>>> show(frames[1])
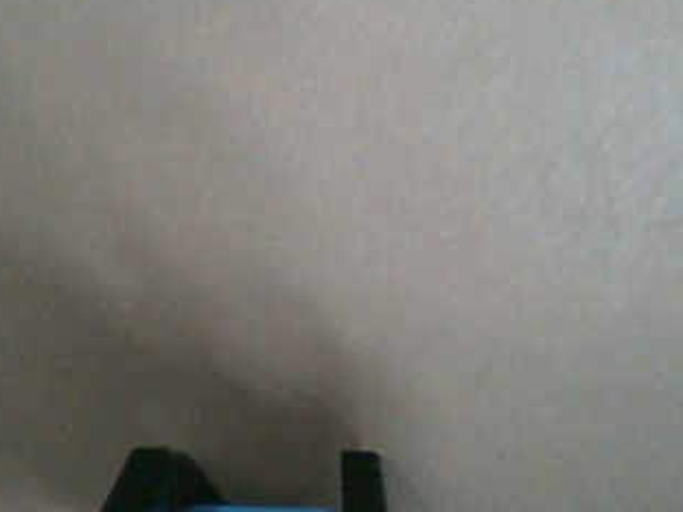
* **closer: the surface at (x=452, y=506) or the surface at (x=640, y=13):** The surface at (x=640, y=13).
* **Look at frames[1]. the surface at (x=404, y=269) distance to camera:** 15.4 cm.
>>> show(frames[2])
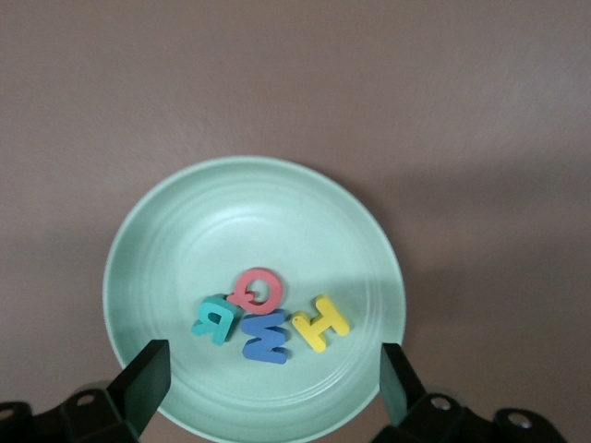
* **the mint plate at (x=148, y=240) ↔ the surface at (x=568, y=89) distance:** 29.2 cm.
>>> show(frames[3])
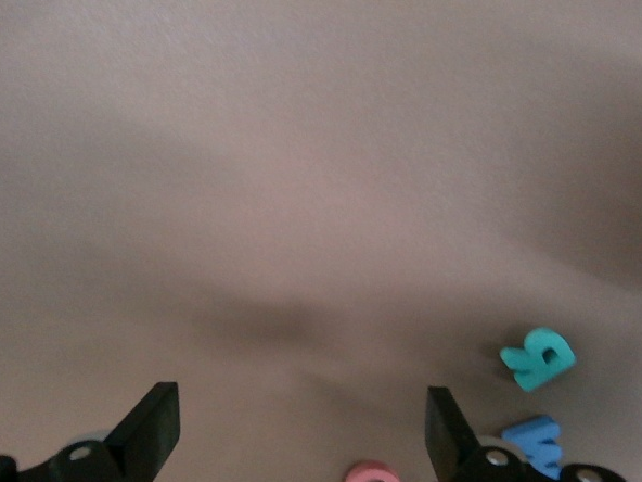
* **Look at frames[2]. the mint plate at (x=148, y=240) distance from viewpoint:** 24.8 cm.
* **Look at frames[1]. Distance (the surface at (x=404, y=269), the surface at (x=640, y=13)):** 6.0 cm.
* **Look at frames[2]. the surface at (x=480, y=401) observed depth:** 25.8 cm.
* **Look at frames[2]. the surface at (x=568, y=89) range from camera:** 22.4 cm.
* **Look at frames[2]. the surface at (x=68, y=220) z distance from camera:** 26.2 cm.
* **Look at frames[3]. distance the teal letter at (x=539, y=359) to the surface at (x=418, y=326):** 7.0 cm.
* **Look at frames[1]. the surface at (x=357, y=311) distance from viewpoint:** 15.5 cm.
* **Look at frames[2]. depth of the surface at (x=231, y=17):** 23.3 cm.
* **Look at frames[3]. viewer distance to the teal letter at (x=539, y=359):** 22.8 cm.
